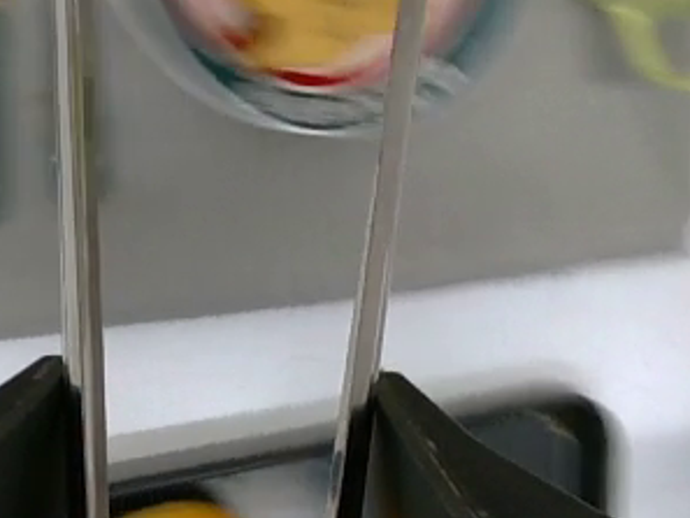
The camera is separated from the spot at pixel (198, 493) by 0.413 m.
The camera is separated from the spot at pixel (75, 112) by 0.364 m.
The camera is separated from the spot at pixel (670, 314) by 0.543 m.
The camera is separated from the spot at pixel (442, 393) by 0.477 m.
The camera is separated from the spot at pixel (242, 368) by 0.422 m.
